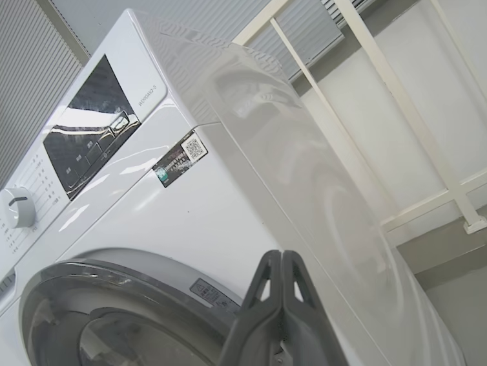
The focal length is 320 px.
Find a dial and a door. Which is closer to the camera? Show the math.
Dial: pixel (17, 206), depth ≈ 40.5 cm
Door: pixel (118, 337), depth ≈ 47.2 cm
Comparison: 40.5 < 47.2
Answer: dial
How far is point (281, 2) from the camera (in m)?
0.91
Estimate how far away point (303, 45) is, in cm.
105.2
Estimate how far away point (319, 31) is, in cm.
102.1
